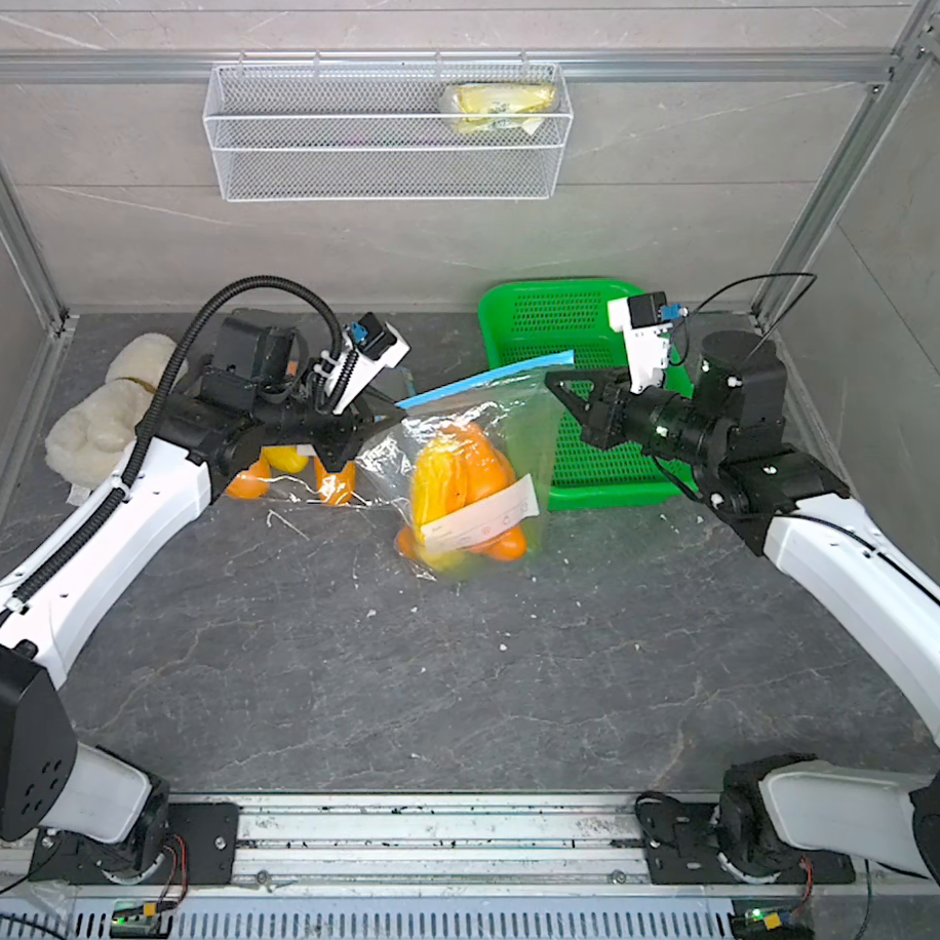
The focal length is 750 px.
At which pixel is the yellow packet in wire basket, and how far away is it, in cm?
(482, 108), 86.4 cm
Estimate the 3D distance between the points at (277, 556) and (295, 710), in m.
0.189
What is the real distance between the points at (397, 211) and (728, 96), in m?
0.468
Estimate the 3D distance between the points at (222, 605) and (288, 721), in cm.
16.1
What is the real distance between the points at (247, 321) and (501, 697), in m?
0.531
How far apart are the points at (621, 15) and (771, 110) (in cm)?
26.8
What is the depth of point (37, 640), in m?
0.435
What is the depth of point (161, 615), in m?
0.910
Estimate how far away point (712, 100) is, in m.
0.988
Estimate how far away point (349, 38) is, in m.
0.925
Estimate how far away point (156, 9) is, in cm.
90.1
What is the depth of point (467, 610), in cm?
91.4
